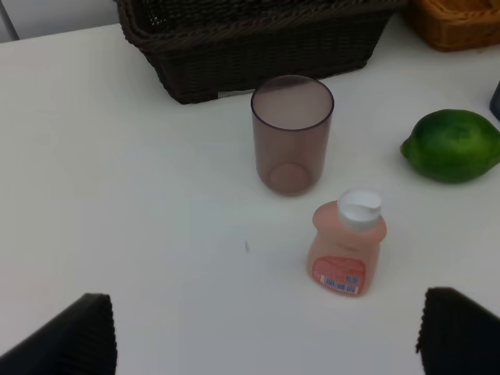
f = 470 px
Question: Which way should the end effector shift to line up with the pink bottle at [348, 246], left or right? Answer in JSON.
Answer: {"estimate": "right"}

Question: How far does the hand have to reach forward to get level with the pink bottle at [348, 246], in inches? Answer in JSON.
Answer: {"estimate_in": 7.3}

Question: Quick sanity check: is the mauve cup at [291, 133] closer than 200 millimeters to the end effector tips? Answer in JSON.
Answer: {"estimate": false}

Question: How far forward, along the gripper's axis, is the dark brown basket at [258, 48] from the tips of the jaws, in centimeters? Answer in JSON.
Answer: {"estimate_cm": 40.4}

